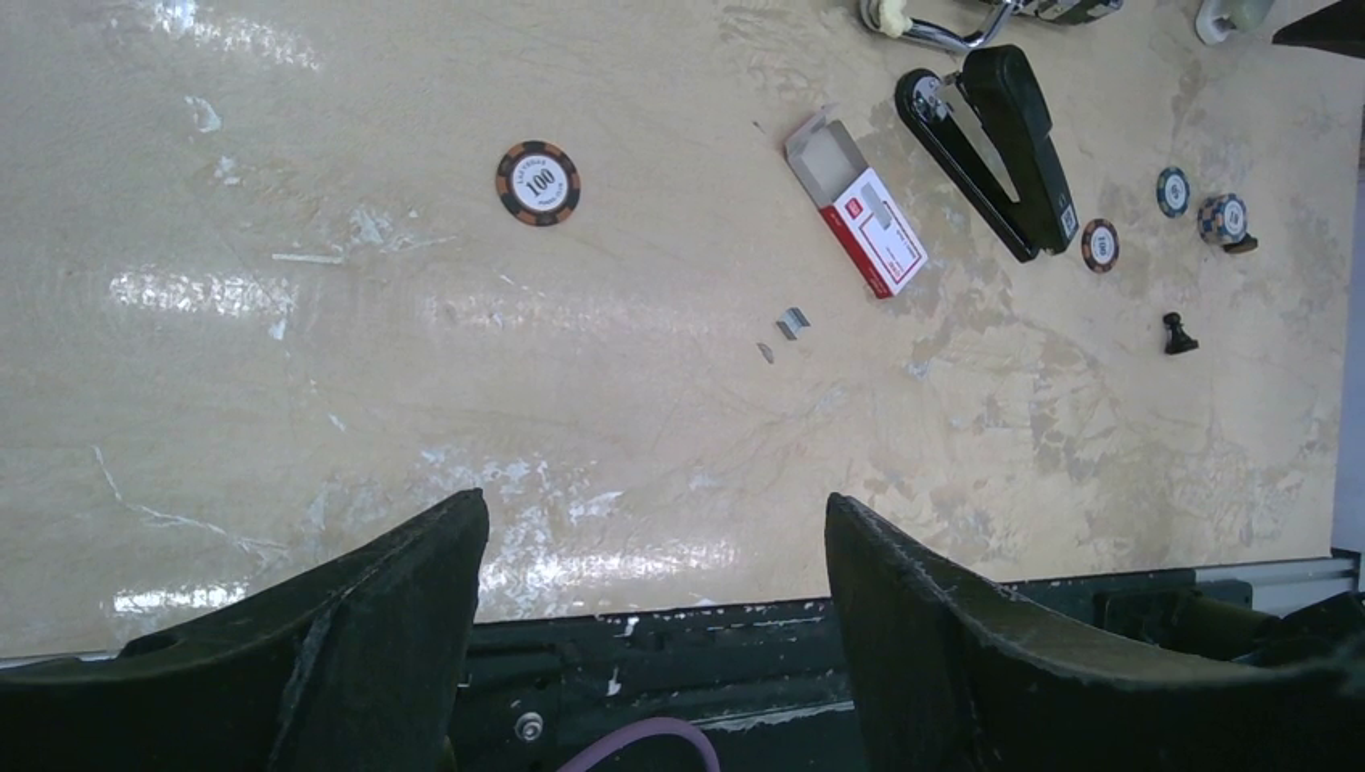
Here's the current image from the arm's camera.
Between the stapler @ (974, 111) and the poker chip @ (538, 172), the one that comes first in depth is the poker chip.
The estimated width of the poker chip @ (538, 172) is 40 mm.
